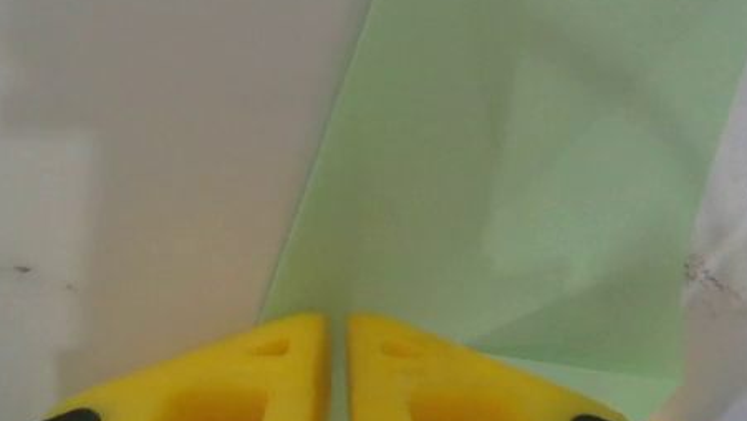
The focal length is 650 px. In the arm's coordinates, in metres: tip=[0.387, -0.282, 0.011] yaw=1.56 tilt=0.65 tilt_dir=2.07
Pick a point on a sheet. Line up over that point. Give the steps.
Sheet: pixel (547, 82)
Spot straight below the gripper: (335, 347)
Gap right in the picture ≈ 0.041 m
Gap up in the picture ≈ 0.036 m
Picture right, in the arm's axes = (cos(yaw), sin(yaw)) = (cos(1.56), sin(1.56)) = (0.011, 1.000)
Picture up, in the arm's axes = (-sin(yaw), cos(yaw)) = (-1.000, 0.011)
Move = gap right * picture right + gap up * picture up = 0.041 * (0.011, 1.000) + 0.036 * (-1.000, 0.011) = (-0.036, 0.041) m
New position = tip + move = (0.387, -0.282) + (-0.036, 0.041) = (0.351, -0.241) m
Length of the move = sqrt((-0.036)^2 + 0.041^2) = 0.055 m
Lined up before moving (within 0.02 m)? 0.055 >= 0.02, so no
